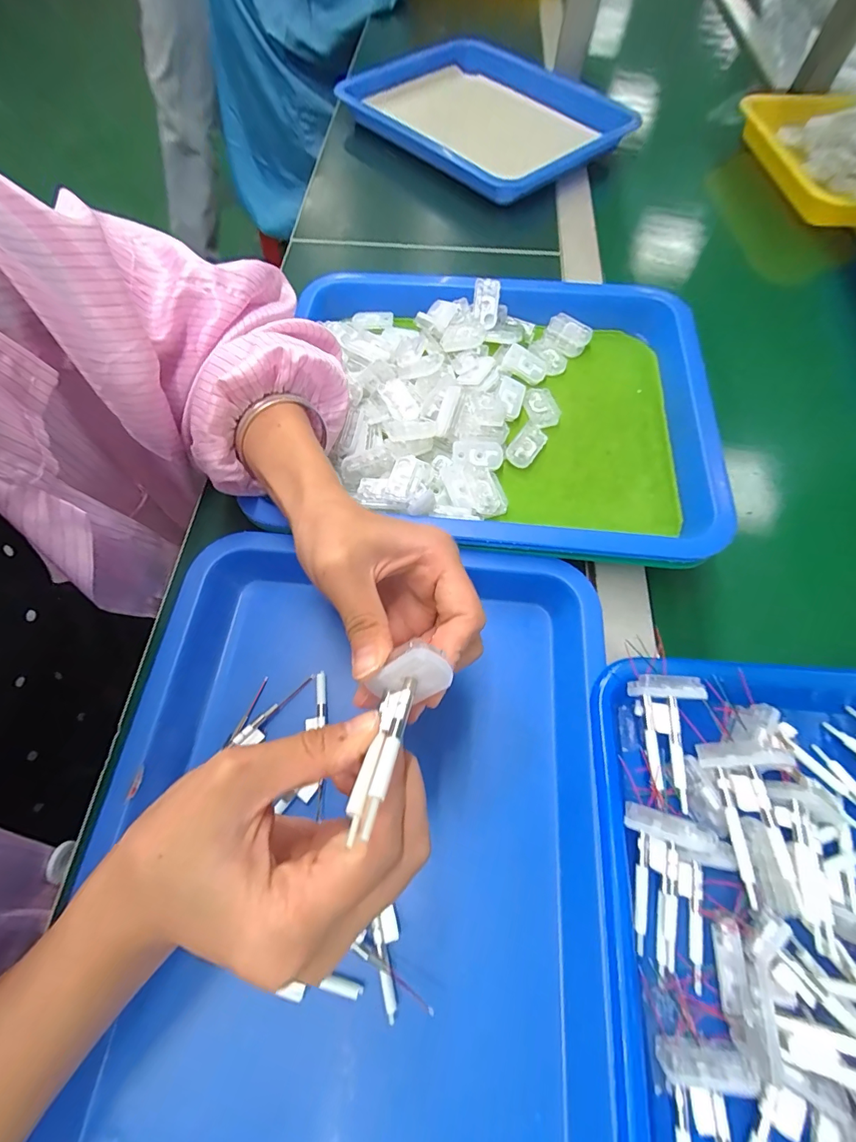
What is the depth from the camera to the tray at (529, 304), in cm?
34.1
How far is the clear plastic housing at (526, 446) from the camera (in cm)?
33.0
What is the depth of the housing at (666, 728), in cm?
23.0
